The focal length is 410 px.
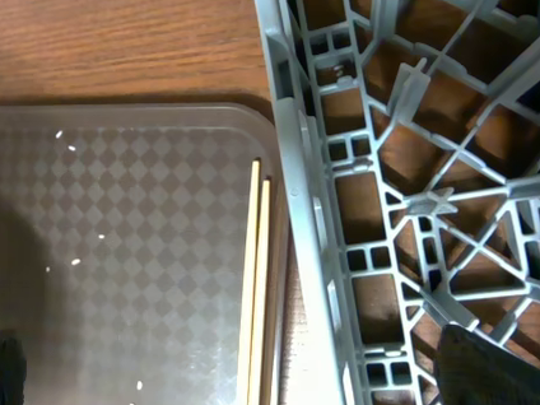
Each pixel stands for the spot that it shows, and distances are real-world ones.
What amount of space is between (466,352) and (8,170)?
0.351 m

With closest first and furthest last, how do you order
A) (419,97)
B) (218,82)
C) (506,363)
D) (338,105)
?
(506,363) → (419,97) → (338,105) → (218,82)

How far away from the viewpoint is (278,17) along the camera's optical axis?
181mm

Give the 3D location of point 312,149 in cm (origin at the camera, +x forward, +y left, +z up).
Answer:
(19.9, -2.0, 2.5)

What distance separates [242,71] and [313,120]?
0.097m

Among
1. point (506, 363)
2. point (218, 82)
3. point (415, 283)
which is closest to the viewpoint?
point (506, 363)

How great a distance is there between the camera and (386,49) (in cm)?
26.2

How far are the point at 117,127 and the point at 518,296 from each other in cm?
27.8

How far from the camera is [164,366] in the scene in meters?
0.286

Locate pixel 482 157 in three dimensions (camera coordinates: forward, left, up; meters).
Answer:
(0.251, -0.122, 0.026)

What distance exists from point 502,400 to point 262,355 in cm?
21.4

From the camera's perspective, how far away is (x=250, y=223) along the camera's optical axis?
0.276 meters

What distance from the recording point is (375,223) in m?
0.259

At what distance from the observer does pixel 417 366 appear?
0.098 meters

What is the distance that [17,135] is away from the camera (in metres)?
0.320

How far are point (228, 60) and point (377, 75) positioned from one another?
0.101m

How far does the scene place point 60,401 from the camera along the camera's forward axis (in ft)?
0.992

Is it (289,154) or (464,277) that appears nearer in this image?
(289,154)

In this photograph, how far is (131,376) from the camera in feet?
0.954

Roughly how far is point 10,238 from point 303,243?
10.53 inches

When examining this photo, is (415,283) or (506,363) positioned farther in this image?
(415,283)

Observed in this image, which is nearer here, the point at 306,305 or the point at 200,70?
the point at 306,305

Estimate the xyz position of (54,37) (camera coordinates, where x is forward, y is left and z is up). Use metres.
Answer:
(0.320, 0.174, 0.133)
